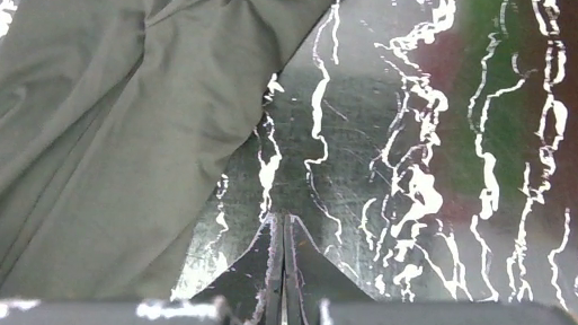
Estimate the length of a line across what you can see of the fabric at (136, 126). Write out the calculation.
True size ≈ 20.9 cm
Opposite edges: (6, 37), (216, 180)
Apparent size = sqrt((216 - 6)^2 + (180 - 37)^2) = 254 px
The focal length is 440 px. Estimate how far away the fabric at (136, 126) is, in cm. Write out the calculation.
Depth = focal length * true size / apparent size = 440 * 20.9 / 254 = 36.2 cm
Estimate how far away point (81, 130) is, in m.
0.35
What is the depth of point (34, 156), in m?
0.35
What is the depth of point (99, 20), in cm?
36.1
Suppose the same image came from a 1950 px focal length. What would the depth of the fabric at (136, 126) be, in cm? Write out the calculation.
Depth = focal length * true size / apparent size = 1950 * 20.9 / 254 = 160.5 cm
